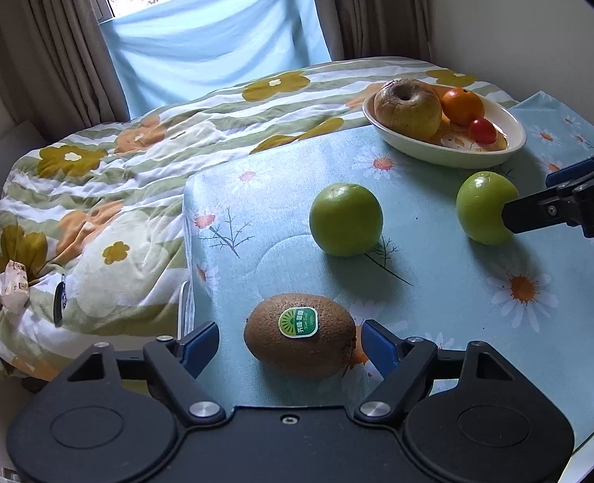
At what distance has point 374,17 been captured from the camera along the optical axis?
3.734 ft

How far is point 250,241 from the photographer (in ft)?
0.804

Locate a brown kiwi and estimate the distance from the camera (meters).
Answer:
(299, 336), 0.142 meters

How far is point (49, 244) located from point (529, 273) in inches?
38.98

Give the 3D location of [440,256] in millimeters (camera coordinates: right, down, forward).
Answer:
(107, 10, 198)

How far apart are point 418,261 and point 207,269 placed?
0.547 ft

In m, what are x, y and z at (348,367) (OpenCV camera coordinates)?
(0.031, 0.074, 0.160)

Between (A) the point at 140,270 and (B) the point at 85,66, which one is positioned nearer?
(A) the point at 140,270

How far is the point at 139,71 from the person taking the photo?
1185 mm

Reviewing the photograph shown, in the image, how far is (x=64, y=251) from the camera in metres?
0.610

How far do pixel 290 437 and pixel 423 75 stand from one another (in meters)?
1.248

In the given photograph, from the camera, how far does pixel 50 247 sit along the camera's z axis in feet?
1.982

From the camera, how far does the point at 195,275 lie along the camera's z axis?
19.6 centimetres

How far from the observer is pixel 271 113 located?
34.01 inches

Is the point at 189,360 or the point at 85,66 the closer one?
the point at 189,360

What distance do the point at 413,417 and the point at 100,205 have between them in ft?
3.110

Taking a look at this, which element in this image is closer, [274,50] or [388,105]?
[388,105]

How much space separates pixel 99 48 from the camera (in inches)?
36.78
